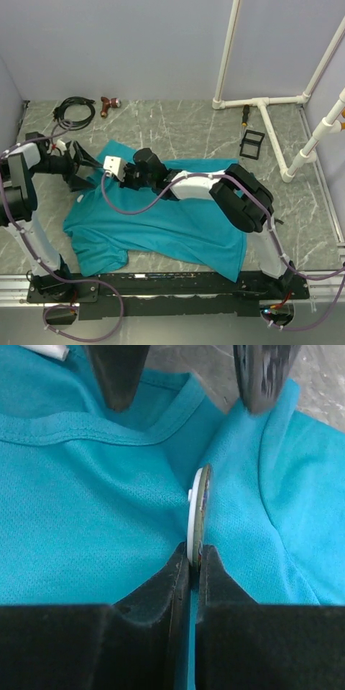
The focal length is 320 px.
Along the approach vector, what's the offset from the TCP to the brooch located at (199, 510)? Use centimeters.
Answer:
0.6 cm.
